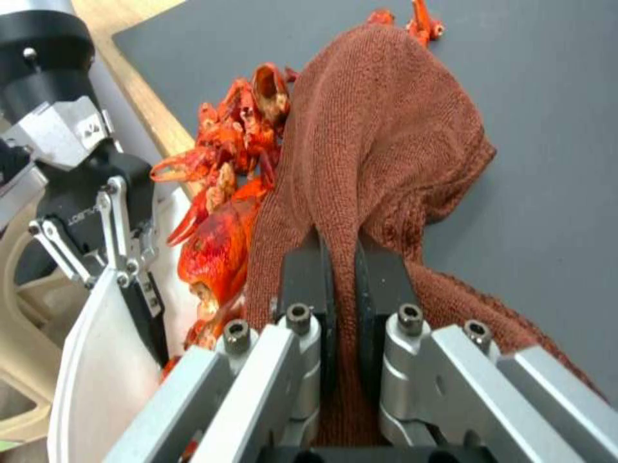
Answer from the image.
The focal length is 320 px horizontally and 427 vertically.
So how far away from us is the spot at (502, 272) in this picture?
I'd estimate 0.156 metres.
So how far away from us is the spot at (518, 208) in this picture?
I'd estimate 0.174 metres.
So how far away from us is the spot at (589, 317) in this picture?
I'd estimate 0.140 metres.
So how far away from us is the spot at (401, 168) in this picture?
I'd estimate 0.151 metres.
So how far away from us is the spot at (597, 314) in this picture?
I'd estimate 0.140 metres.
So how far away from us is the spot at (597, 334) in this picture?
I'd estimate 0.136 metres.
